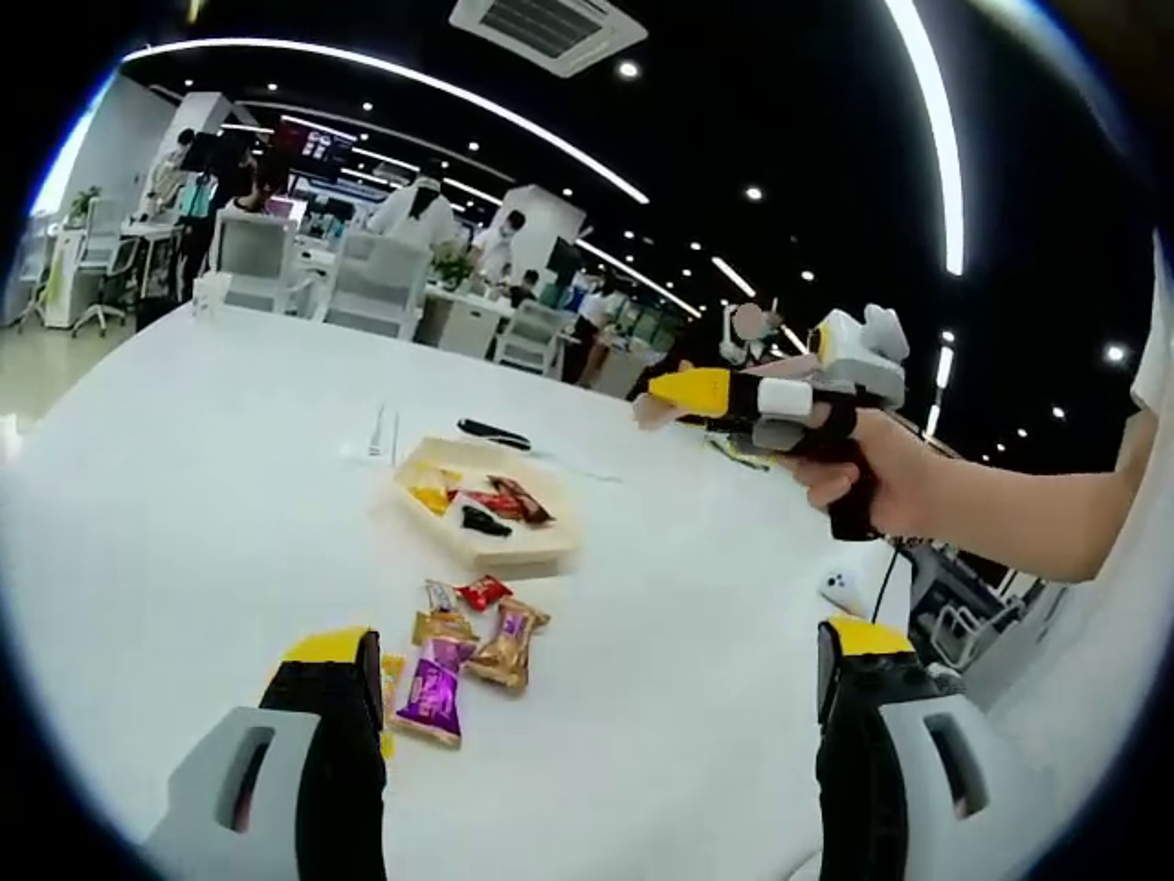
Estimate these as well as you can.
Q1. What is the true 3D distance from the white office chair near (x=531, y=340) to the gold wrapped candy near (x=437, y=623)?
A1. 3015mm

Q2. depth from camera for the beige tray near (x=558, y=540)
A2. 407mm

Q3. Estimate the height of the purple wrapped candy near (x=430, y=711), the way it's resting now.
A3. 18mm

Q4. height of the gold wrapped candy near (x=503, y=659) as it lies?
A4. 23mm

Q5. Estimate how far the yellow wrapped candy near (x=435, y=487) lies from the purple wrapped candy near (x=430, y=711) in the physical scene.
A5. 233mm

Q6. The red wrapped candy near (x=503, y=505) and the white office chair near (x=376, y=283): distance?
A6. 1584mm

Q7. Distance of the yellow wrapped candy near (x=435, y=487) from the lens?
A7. 364mm

